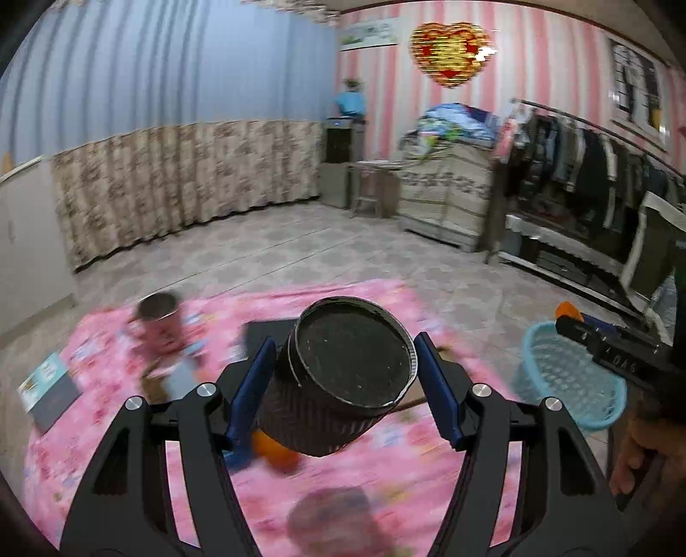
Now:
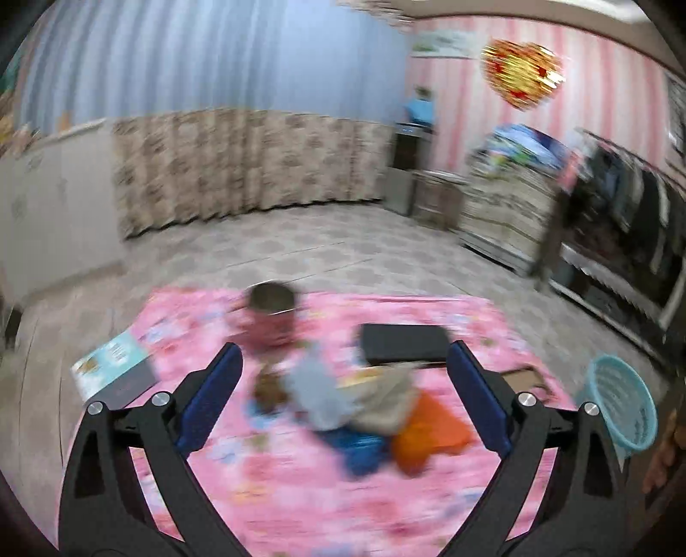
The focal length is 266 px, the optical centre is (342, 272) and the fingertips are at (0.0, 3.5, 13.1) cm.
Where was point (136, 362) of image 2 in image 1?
[59, 376]
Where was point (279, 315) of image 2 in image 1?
[161, 321]
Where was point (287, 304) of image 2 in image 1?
[169, 310]
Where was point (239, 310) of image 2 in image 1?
[134, 321]
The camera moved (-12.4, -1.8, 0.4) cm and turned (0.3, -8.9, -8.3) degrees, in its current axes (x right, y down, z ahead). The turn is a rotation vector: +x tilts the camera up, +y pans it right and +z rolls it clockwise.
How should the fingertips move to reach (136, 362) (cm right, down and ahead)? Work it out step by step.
Match in image 1: (59, 376)
Lens distortion: too large to triangulate
Depth by eye ~ 22.4 cm
Right of the camera ~ -23.8 cm
Down from the camera ~ 10.4 cm
From the fingertips = (right, down, depth) - fingertips = (-23.8, 10.4, 22.4) - (0.0, 3.5, 13.1) = (-23.8, 6.9, 9.3) cm
Between the fingers? no
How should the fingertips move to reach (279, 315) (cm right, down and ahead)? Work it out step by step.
Match in image 1: (161, 321)
Lens distortion: too large to triangulate
Depth by eye ~ 31.5 cm
Right of the camera ~ -7.7 cm
Down from the camera ~ 5.3 cm
From the fingertips = (right, down, depth) - fingertips = (-7.7, 5.3, 31.5) - (0.0, 3.5, 13.1) = (-7.7, 1.8, 18.4) cm
Between the fingers? no
